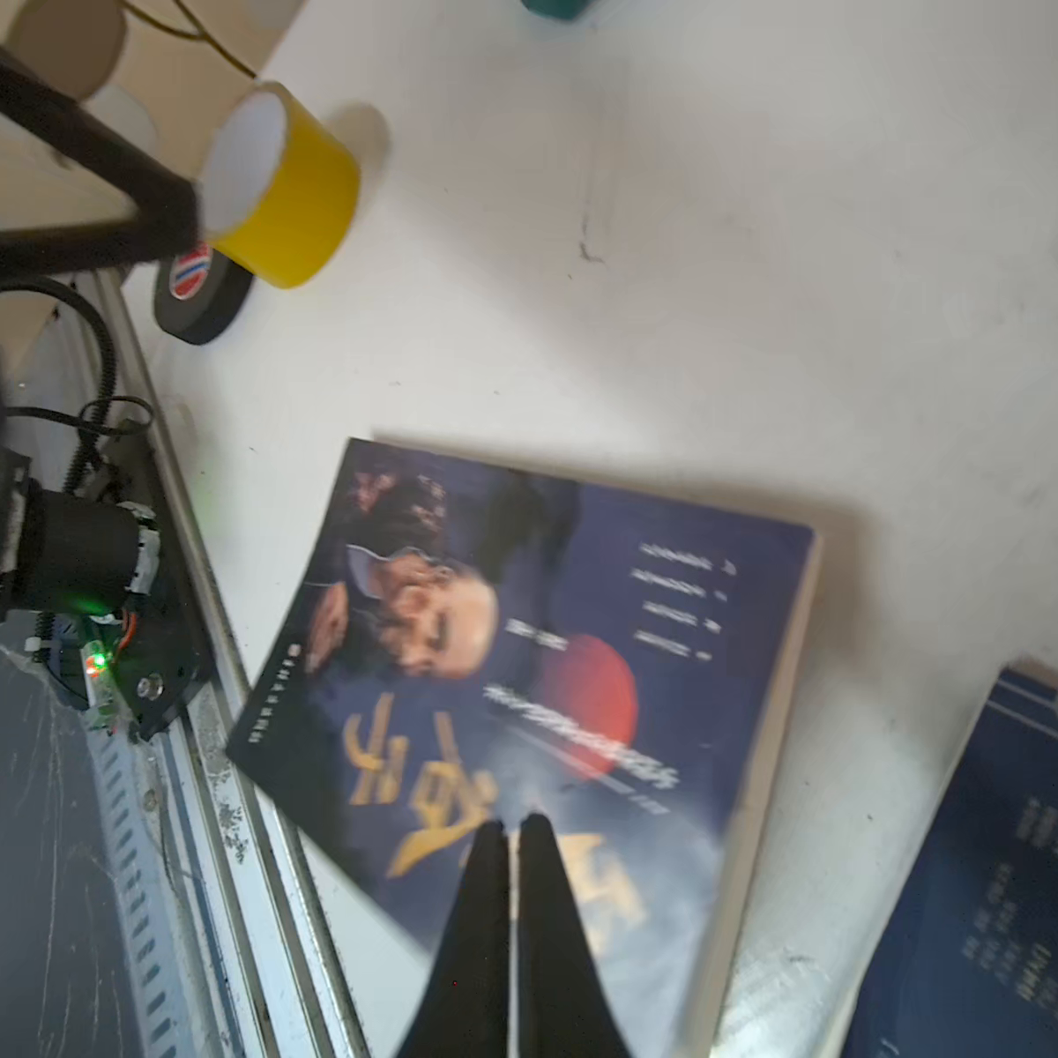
With the gripper camera fixed, should the yellow tape roll at (284, 178) be shifted right or left to centre it horizontally?
[A] right
[B] left
[A]
In this photo, which way must the yellow tape roll at (284, 178) travel vertically to reach the book at (536, 644): up or down?
[A] down
[B] up
[A]
In the frame, is the book at (536, 644) to the right or to the left of the yellow tape roll at (284, 178)?
[A] left
[B] right
[B]
In the robot's view, is the yellow tape roll at (284, 178) narrower than 1.9 inches?
[A] Yes
[B] No
[B]
To get to the book at (536, 644), which way along the depth axis does the yellow tape roll at (284, 178) move, closer to the camera or farther from it?
[A] farther
[B] closer
[B]
